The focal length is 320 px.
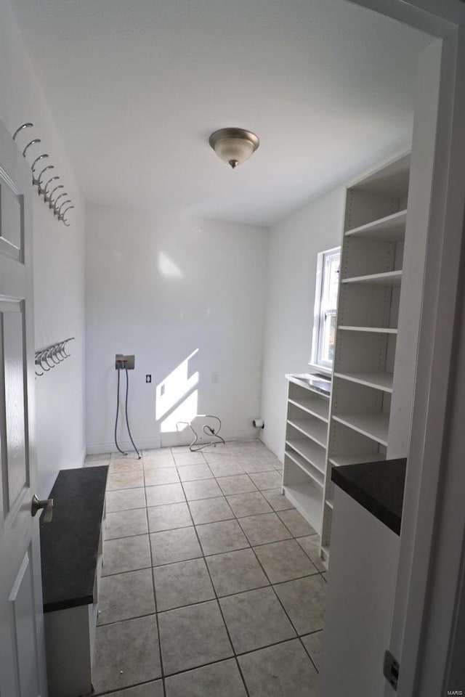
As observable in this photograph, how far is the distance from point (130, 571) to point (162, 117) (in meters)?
2.66

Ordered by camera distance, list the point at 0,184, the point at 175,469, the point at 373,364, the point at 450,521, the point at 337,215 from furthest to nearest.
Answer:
the point at 175,469 → the point at 337,215 → the point at 373,364 → the point at 0,184 → the point at 450,521

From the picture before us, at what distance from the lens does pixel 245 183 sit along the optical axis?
2.64 meters

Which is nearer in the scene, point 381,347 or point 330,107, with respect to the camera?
point 330,107

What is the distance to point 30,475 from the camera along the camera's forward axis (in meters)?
1.02

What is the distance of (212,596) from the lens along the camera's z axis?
182 cm

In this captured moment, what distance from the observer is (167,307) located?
3682 mm

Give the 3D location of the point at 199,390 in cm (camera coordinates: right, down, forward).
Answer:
(-40, 50, 389)

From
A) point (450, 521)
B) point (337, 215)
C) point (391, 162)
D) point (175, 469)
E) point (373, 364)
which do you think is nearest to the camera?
point (450, 521)

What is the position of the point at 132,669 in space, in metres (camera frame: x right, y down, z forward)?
(-0.45, 1.43, 1.45)

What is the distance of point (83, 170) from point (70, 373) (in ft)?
5.26

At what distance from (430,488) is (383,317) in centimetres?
182

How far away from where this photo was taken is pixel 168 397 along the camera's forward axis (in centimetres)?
378

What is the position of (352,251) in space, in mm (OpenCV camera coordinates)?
(766, -618, 2066)

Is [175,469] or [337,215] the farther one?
[175,469]

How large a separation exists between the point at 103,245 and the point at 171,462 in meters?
2.41

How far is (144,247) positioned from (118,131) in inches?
64.0

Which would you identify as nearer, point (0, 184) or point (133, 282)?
point (0, 184)

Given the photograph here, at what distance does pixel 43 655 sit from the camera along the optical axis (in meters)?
1.15

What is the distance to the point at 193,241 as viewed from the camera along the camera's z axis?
3688 mm

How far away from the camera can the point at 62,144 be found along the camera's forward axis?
2.11 meters

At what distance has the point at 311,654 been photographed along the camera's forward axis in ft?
5.03

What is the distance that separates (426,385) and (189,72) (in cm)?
169
